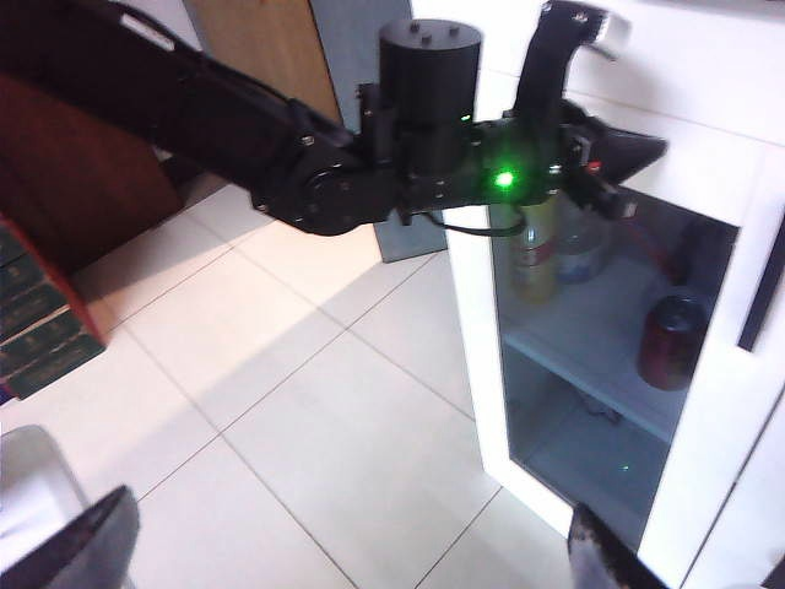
Operator: Does aligning the hand with the handle at [767, 288] involve moving right?
Robot: Yes.
Operator: How far in front of the tool tip does the handle at [767, 288] sit along the gripper's axis, ignoring sideways offset in millimeters?
Robot: Approx. 300 mm.
